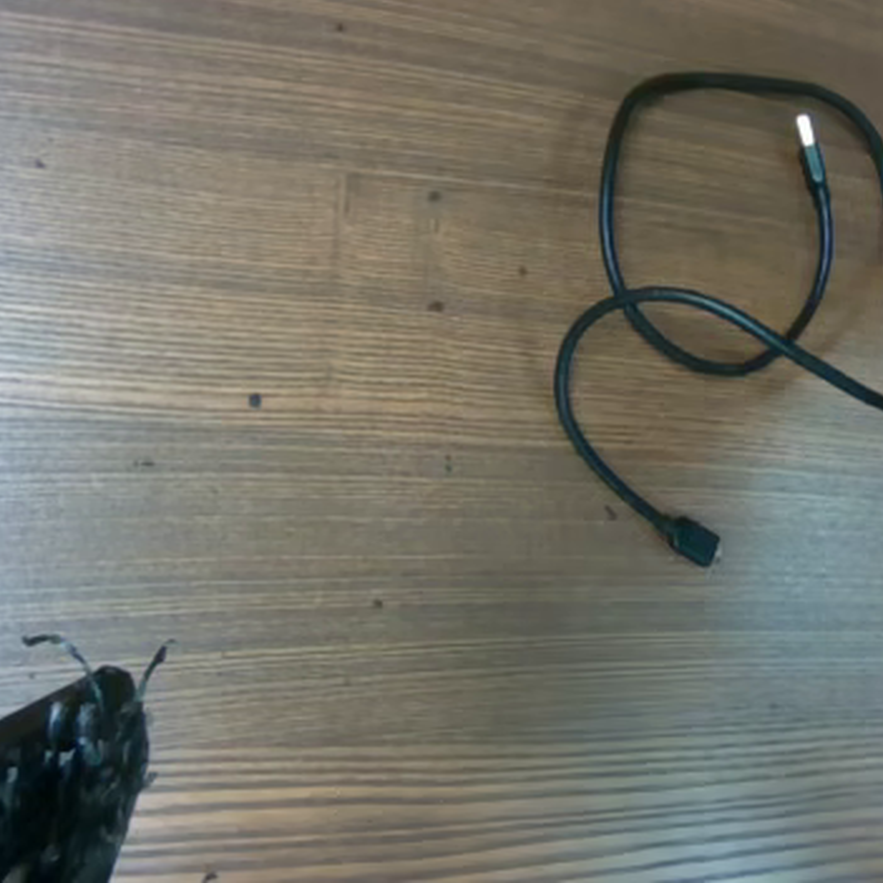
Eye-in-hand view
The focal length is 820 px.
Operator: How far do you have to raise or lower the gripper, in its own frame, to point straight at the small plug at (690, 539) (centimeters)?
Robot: Down 12.9 centimeters
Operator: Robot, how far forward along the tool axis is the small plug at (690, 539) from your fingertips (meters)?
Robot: 0.231 meters
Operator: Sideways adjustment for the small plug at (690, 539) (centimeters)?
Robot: Right 6.4 centimeters
